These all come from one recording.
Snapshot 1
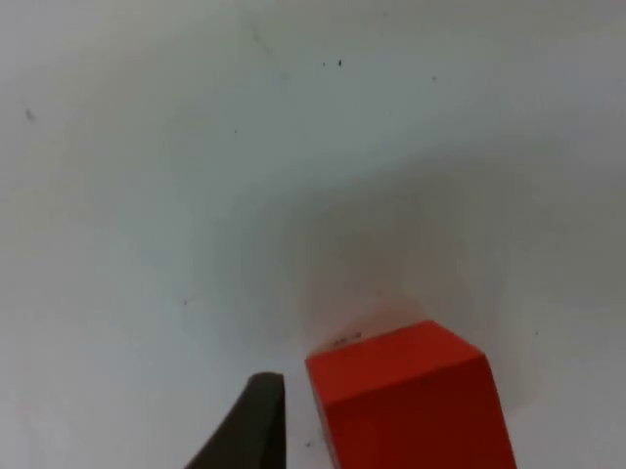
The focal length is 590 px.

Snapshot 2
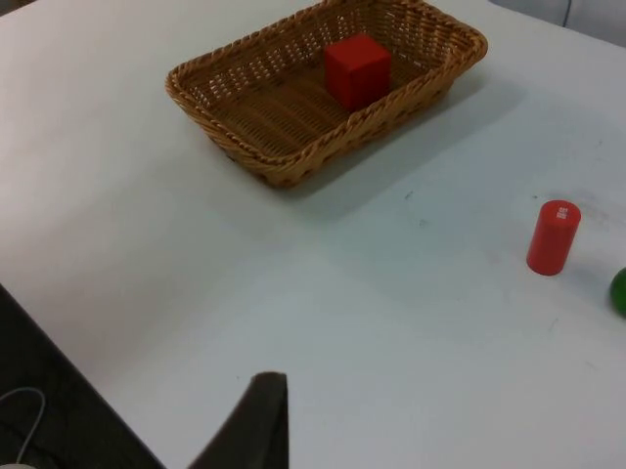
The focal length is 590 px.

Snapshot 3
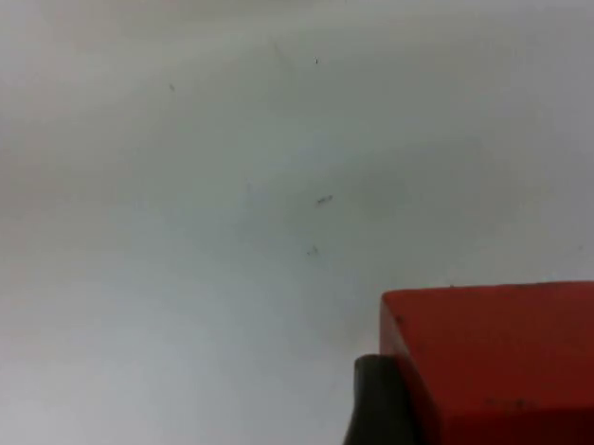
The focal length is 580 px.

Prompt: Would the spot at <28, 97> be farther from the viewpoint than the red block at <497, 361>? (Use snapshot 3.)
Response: yes

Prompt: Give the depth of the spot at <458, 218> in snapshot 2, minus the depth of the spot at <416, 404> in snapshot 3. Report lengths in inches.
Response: 17.2

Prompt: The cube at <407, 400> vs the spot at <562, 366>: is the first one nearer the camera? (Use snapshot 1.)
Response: yes

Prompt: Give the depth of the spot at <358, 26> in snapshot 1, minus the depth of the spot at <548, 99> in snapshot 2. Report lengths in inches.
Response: -17.2

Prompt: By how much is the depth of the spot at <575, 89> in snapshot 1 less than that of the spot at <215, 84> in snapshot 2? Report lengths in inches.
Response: 15.8

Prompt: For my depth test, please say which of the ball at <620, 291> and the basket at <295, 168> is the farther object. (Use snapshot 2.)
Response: basket

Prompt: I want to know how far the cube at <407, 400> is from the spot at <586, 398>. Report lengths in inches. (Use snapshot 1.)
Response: 4.0

